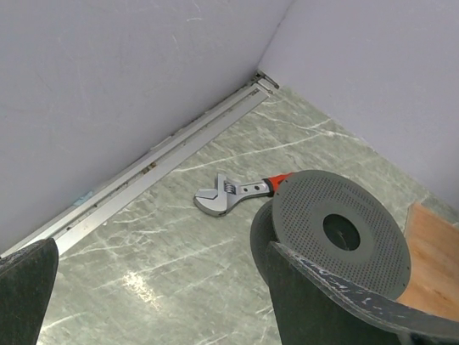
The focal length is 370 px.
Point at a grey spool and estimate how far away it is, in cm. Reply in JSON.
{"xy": [334, 224], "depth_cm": 49.8}
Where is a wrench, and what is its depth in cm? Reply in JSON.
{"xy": [215, 200], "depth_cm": 51.2}
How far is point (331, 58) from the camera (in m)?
0.669
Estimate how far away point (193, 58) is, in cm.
49.5
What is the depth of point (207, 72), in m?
0.563
